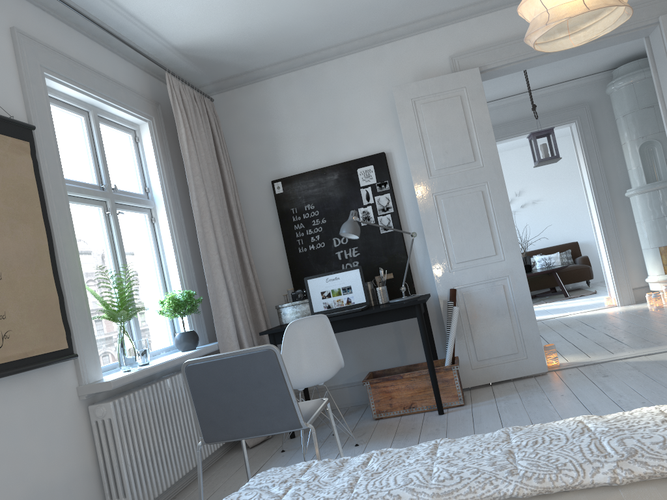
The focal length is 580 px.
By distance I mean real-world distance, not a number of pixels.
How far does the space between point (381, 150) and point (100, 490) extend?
3071mm

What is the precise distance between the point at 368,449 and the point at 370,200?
1.97 m

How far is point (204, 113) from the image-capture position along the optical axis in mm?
4477

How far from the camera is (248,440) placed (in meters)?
3.92

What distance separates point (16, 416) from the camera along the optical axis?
92.6 inches

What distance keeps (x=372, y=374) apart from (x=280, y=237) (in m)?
1.35

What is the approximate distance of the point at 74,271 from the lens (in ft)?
9.42

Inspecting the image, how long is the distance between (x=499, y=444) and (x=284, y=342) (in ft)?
7.68

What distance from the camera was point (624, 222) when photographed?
7001mm

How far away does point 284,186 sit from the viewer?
15.4 ft

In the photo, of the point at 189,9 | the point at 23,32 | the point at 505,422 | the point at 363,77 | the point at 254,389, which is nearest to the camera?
the point at 254,389

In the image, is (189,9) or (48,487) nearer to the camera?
(48,487)

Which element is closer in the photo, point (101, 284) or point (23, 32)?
point (23, 32)

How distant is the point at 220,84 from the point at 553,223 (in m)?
8.03

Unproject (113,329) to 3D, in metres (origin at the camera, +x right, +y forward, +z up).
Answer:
(-1.27, 3.32, -0.39)

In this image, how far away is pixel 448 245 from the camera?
4324 mm

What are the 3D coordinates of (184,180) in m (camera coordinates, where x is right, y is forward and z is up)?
(-1.13, 4.38, 0.61)

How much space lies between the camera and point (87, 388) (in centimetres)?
272

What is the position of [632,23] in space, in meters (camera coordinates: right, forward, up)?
(2.15, 4.15, 1.71)

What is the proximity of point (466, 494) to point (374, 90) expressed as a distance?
4.02 metres

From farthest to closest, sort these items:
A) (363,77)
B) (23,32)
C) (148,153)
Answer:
(363,77) → (148,153) → (23,32)

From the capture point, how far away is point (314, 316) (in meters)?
3.37
